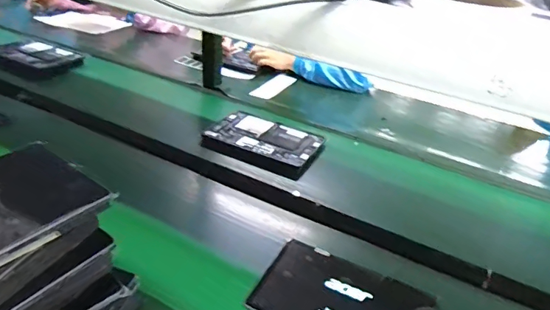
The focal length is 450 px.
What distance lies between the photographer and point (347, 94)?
4.797ft

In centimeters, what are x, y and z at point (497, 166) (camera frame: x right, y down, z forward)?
(72.4, 3.7, 147.0)

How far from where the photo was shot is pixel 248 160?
1016 millimetres

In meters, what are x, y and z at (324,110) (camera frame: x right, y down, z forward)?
(0.159, -0.145, 1.467)

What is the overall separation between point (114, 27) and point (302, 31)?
1.653 m

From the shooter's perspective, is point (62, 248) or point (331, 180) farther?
point (331, 180)

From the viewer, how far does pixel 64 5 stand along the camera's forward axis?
76.38 inches

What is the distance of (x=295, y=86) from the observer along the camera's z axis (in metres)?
1.390

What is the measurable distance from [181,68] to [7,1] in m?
1.093

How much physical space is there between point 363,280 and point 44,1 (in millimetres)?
1806

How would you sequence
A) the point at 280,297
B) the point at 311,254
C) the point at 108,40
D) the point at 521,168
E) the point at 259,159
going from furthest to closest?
the point at 108,40, the point at 521,168, the point at 259,159, the point at 311,254, the point at 280,297

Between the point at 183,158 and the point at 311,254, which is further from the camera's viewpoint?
the point at 183,158

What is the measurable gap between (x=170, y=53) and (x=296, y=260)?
1.271 m

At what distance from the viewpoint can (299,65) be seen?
140.5cm

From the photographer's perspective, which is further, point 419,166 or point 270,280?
point 419,166

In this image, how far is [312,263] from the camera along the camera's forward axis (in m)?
0.730

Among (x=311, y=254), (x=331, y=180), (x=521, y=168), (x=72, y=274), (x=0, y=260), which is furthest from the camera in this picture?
(x=521, y=168)

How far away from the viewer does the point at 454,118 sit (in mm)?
1479

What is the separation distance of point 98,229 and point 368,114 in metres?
1.119

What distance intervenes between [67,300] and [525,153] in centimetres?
147.6

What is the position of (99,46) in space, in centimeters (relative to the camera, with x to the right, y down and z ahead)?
(-71.7, -44.1, 184.2)

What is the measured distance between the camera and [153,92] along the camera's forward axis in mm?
1456

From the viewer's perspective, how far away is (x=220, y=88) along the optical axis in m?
1.294
